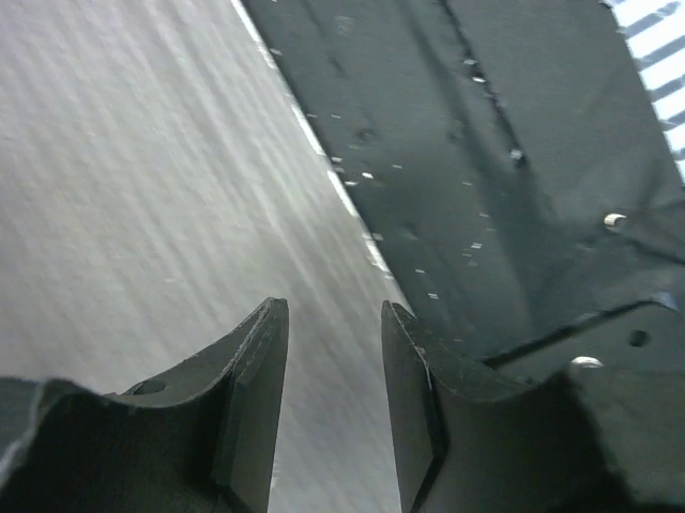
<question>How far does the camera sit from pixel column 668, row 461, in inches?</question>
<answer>1.2in from the camera.</answer>
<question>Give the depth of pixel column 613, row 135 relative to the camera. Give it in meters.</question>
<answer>Maybe 0.139m.</answer>
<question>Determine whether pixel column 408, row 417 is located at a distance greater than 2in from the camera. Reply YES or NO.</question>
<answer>YES</answer>
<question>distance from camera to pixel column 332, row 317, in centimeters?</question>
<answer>Somewhere near 16.9cm.</answer>
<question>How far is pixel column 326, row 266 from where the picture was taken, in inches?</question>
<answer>6.5in.</answer>
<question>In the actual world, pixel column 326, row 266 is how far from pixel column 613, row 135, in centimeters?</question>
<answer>Straight line: 11.0cm.</answer>
